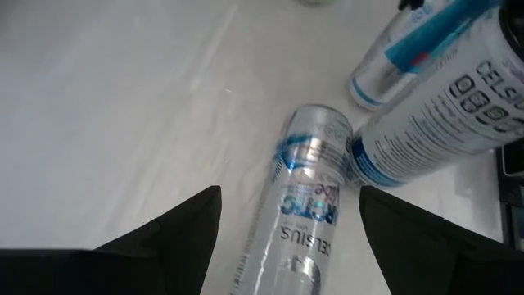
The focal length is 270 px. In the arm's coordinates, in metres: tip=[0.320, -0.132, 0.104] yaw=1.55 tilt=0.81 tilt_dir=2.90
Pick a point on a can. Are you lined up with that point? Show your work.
Can: pixel (282, 265)
Going straight down, the gripper lands at: (258, 222)
Offset right in the picture ≈ 0.013 m
Offset up in the picture ≈ -0.026 m
Picture right, in the arm's axes = (cos(yaw), sin(yaw)) = (cos(1.55), sin(1.55)) = (0.021, 1.000)
Picture up, in the arm's axes = (-sin(yaw), cos(yaw)) = (-1.000, 0.021)
Move = offset right × picture right + offset up × picture up = 0.013 × (0.021, 1.000) + (-0.026) × (-1.000, 0.021) = (0.026, 0.012) m
Target = tip + move = (0.320, -0.132) + (0.026, 0.012) = (0.346, -0.120) m
Length of the move = √(0.026² + 0.012²) = 0.029 m
Lined up (within 0.02 m)? 0.029 ≥ 0.02, so no
